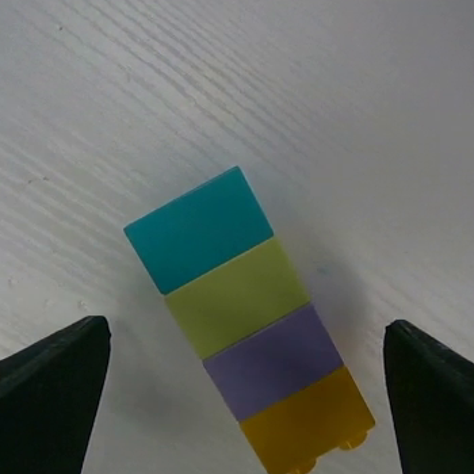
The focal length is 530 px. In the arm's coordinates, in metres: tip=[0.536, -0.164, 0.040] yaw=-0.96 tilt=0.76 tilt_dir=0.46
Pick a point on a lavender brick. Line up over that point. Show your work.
Lavender brick: pixel (291, 352)
Where the gripper would land: (241, 329)
Gap right in the image ≈ 0.010 m
Gap up in the image ≈ -0.001 m
Image right, in the arm's axes = (cos(yaw), sin(yaw)) = (cos(-0.96), sin(-0.96)) = (0.574, -0.819)
Image up, in the arm's axes = (-sin(yaw), cos(yaw)) = (0.819, 0.574)
Move = gap right * image right + gap up * image up = 0.010 * (0.574, -0.819) + (-0.001) * (0.819, 0.574) = (0.005, -0.009) m
New position = tip + move = (0.536, -0.164) + (0.005, -0.009) = (0.541, -0.173) m
Distance to move = sqrt(0.005^2 + (-0.009)^2) = 0.010 m
Lined up before the move (within 0.02 m)? 0.010 < 0.02, so yes
